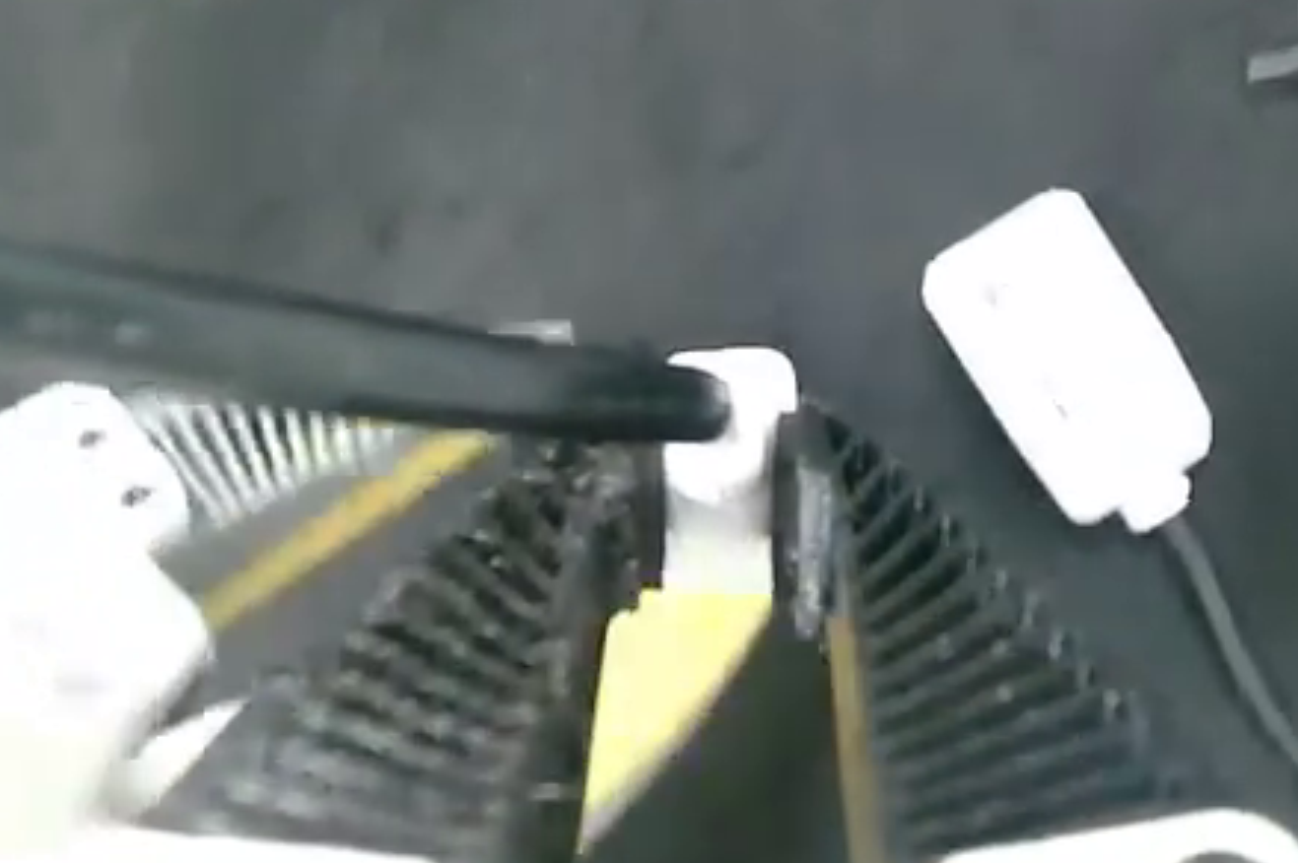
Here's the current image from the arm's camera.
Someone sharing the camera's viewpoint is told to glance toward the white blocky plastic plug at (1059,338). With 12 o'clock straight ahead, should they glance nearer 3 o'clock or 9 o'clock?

3 o'clock

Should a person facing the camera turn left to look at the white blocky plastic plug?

yes

